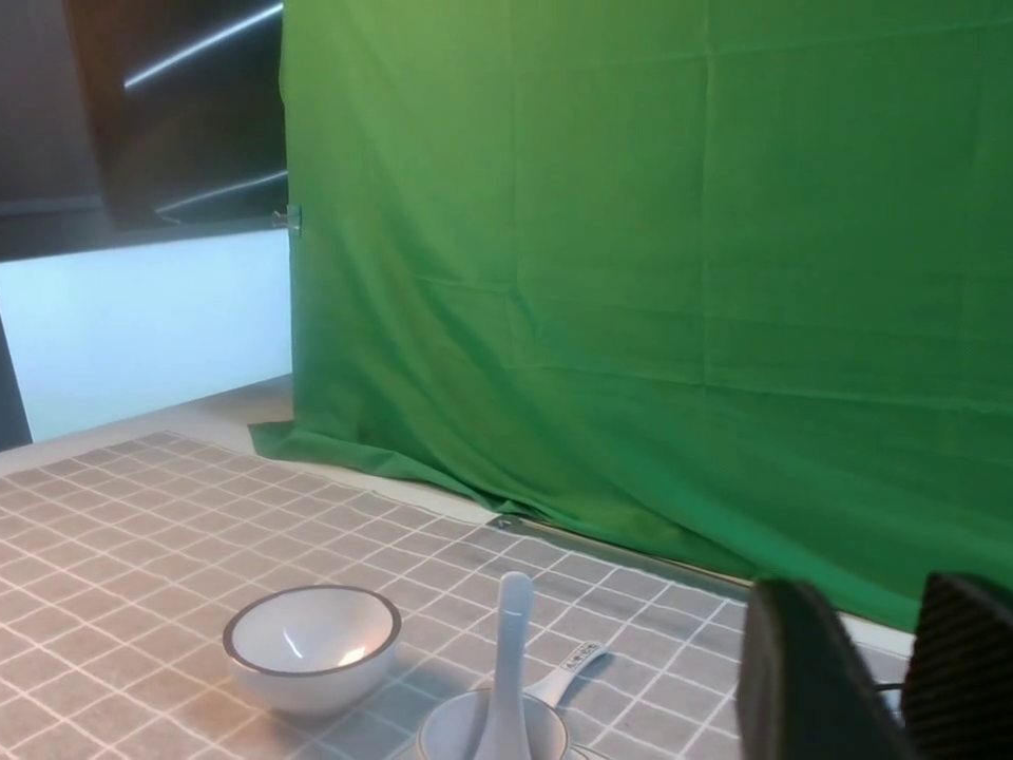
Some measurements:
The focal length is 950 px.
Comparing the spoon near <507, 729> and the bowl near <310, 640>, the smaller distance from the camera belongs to the spoon.
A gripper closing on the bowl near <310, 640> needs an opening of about 10.5 centimetres.
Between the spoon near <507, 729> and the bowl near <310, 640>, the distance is 22.0 centimetres.
